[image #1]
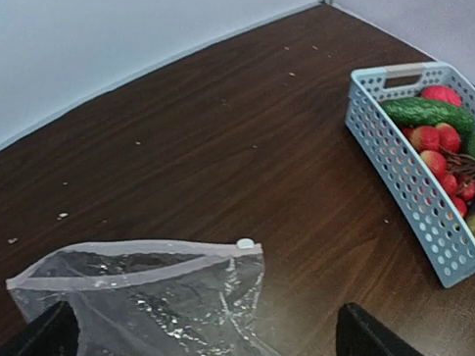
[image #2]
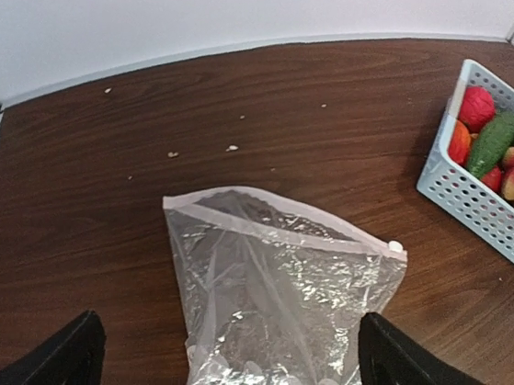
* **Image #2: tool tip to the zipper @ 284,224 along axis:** 18.0 cm
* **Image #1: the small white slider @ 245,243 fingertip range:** 22.7 cm
